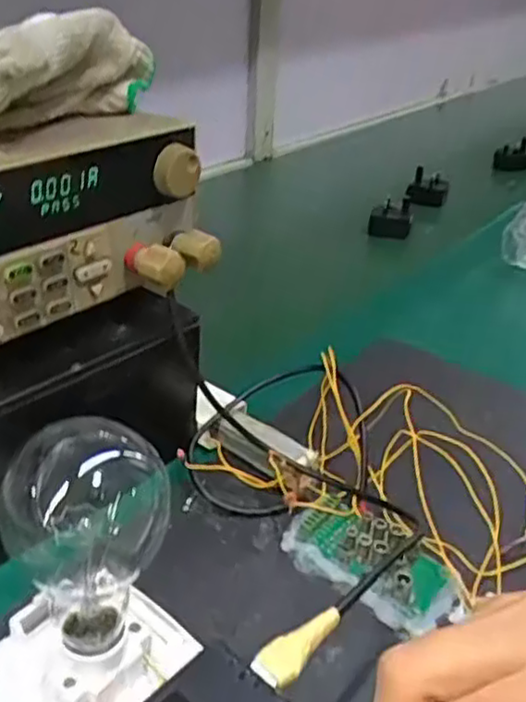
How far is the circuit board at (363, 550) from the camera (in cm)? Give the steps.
Edge pixels: (291, 522), (440, 598)
Physical size ≈ 9.3 cm
Size in the image = √((440 − 291)² + (598 − 522)²) = 167 px
Focal length ≈ 680 px
Depth = focal length × physical size / size in the image = 680 × 9.3 / 167 = 37.9 cm
